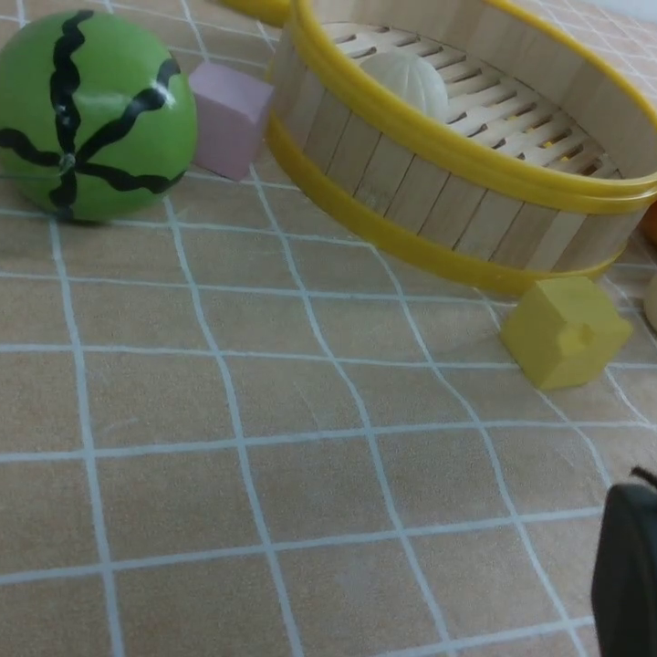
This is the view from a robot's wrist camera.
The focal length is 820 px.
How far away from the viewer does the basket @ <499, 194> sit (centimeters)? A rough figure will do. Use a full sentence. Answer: From the viewpoint of this photo, the basket @ <499, 194> is 36 centimeters away.
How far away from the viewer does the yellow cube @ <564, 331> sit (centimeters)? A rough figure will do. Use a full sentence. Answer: From the viewpoint of this photo, the yellow cube @ <564, 331> is 35 centimeters away.
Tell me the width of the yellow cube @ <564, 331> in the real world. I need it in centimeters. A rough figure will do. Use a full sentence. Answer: The real width of the yellow cube @ <564, 331> is roughly 5 centimeters.
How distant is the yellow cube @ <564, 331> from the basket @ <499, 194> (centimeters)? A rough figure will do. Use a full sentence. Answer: As the crow flies, the basket @ <499, 194> to the yellow cube @ <564, 331> is 7 centimeters.
